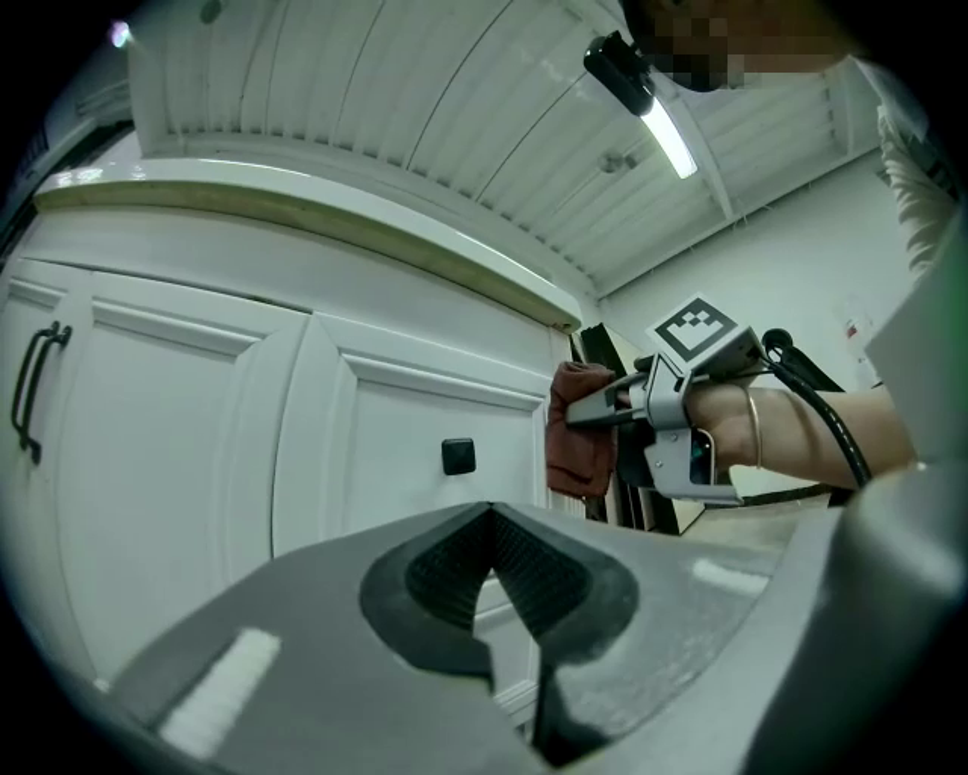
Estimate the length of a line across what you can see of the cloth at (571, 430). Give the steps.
Physical size: about 7.0 cm
Edge pixels: (546, 430), (611, 430)
Size in the image = 611 - 546 = 65 px
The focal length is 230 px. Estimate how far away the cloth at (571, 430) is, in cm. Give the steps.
Depth = focal length * physical size / size in the image = 230 * 7.0 / 65 = 24.8 cm
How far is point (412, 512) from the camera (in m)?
0.172
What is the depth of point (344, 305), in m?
0.184
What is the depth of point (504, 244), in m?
2.040
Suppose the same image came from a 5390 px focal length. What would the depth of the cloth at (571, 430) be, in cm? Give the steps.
Depth = focal length * physical size / size in the image = 5390 * 7.0 / 65 = 580.5 cm
